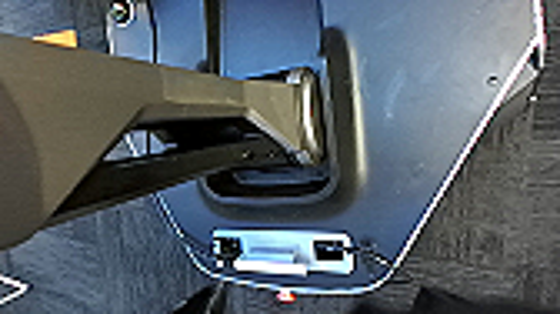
The point at x=35, y=31 lies at roughly 102cm from the camera.
When the point at x=85, y=248 and the point at x=78, y=175 are compared by distance to the camera, the closer is the point at x=78, y=175.
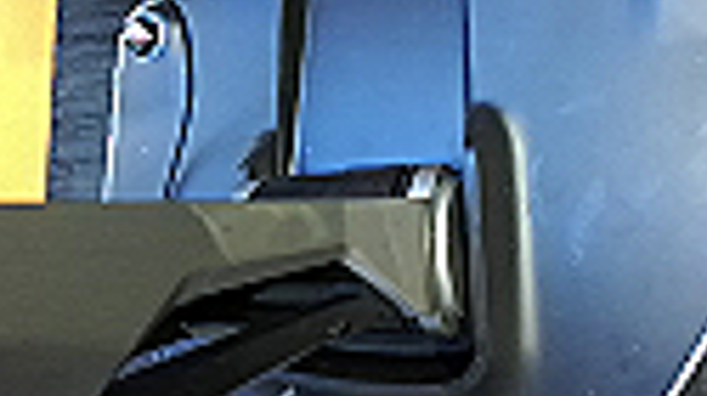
The point at x=443, y=376 lies at roughly 39cm from the camera.
When the point at x=161, y=387 and the point at x=591, y=393 are compared by distance to the camera, the closer is the point at x=161, y=387.
